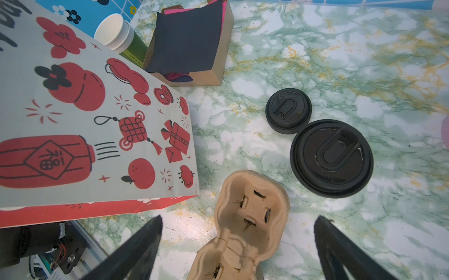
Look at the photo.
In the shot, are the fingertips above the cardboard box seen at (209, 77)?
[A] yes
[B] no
B
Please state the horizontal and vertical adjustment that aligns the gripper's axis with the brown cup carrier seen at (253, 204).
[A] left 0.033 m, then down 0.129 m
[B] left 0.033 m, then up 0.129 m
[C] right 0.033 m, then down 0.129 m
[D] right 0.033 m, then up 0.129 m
C
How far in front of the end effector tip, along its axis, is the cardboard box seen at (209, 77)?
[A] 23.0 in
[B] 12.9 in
B
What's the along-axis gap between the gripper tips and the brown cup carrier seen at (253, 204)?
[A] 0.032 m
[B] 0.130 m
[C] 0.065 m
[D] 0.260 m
B
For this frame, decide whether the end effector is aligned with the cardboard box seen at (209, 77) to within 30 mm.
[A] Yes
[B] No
B
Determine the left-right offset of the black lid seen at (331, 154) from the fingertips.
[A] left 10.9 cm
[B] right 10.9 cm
B
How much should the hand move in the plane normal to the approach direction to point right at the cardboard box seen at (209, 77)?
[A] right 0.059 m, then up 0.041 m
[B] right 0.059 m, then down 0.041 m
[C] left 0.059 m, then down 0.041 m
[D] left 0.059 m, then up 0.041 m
D
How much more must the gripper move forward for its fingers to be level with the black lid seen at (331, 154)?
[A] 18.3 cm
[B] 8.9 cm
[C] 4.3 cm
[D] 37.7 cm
B
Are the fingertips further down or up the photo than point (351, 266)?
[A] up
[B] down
A
